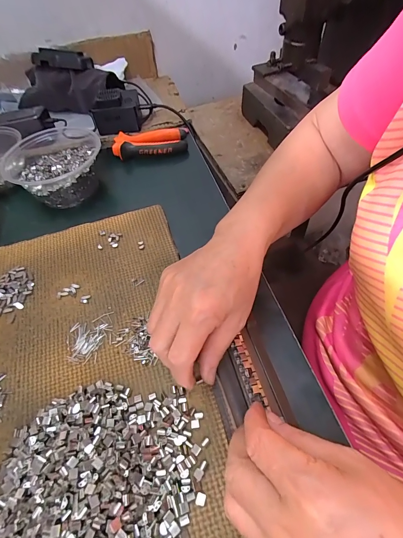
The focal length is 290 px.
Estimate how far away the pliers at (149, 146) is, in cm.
50.4
